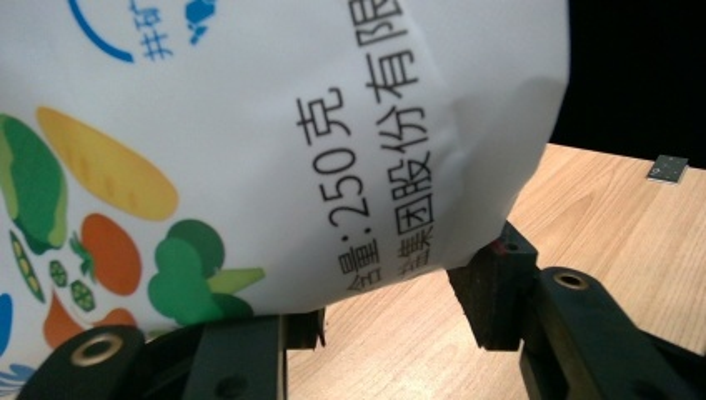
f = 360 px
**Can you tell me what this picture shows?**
A black gripper is around a white printed bag with Chinese text and colorful vegetable drawings, above a light wooden surface.

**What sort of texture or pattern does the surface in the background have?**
It has a light brown wood grain pattern.

**does the desk at pixel [616, 217] sit closer to the lens than point [525, 319] does
(yes/no)**
No

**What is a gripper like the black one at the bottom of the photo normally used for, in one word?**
Grasping

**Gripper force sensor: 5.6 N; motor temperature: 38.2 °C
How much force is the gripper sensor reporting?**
5.6 N

**i need the depth for point [442, 79]
(Unit: centimeters) No need to be exact.**
5 centimetres

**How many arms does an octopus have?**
An octopus has eight arms.

